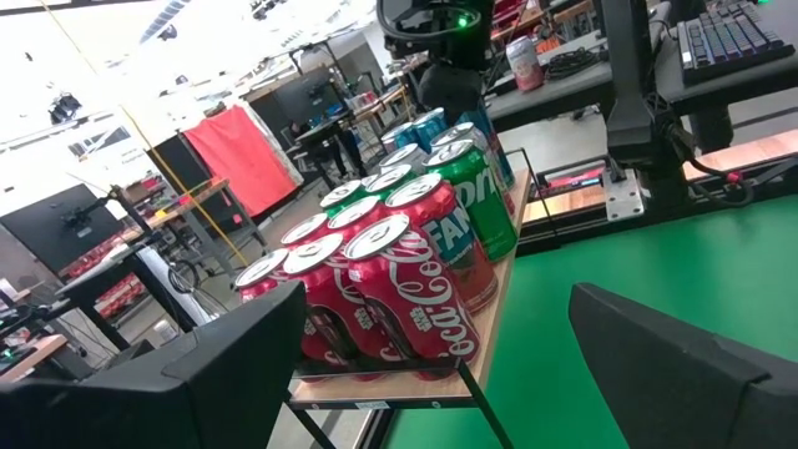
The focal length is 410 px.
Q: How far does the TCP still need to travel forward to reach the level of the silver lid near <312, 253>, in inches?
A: 7.8
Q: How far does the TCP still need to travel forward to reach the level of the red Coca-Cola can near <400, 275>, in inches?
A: 5.8
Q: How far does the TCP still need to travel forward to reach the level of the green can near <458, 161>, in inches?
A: 10.9
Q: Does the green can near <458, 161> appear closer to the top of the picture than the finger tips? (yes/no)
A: Yes.
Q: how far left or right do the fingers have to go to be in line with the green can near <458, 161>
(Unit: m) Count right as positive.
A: 0.040
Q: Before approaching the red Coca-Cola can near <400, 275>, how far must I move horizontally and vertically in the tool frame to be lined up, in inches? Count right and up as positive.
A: (-0.5, -2.6)
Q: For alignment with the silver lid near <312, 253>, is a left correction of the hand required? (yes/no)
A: Yes.
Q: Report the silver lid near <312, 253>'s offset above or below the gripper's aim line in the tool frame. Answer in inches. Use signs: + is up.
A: -2.9
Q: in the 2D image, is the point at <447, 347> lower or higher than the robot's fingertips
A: Lower.
